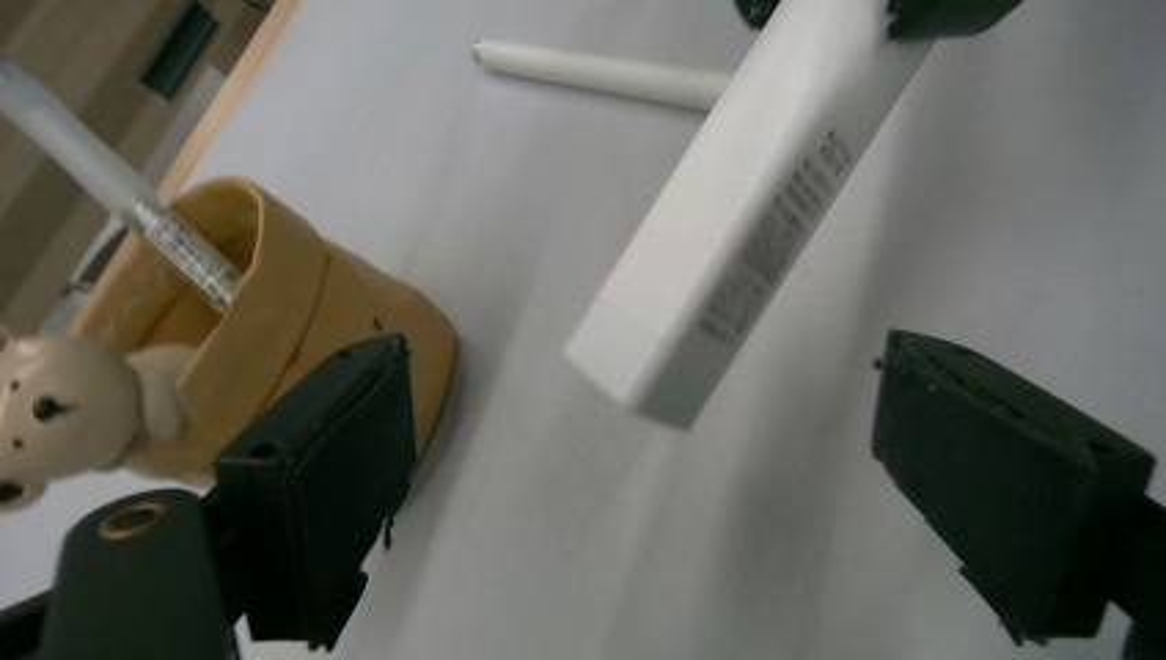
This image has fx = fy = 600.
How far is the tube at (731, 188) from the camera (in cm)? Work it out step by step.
Physical span ≈ 2.4 cm
Opposite edges: (682, 157), (810, 238)
Span in pixels = √((810 − 682)² + (238 − 157)²) = 151 px
Depth = focal length × physical span / span in pixels = 600 × 2.4 / 151 = 9.5 cm
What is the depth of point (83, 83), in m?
1.135
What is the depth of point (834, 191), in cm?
9.4
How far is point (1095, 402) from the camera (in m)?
0.118
